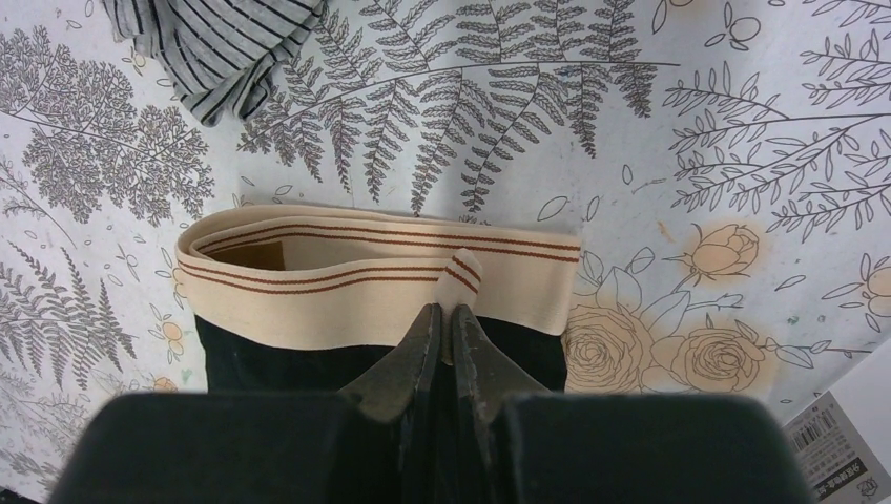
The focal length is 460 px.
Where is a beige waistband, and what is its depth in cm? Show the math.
Position in the image: (310, 277)
Endpoints: (182, 269), (569, 296)
Size in pixels = √((569 - 182)² + (296 - 269)²) = 388 px
Physical size ≈ 13.7 cm
Distance from the camera = focal length × physical size / size in pixels = 460 × 13.7 / 388 = 16.2 cm
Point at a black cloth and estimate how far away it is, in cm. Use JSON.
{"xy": [249, 366], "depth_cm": 18.7}
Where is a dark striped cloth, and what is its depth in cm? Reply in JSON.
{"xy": [218, 41], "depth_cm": 15.4}
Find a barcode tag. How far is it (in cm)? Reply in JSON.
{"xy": [846, 475], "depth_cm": 12.4}
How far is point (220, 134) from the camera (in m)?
0.188
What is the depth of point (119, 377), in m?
0.269
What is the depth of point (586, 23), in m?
0.135
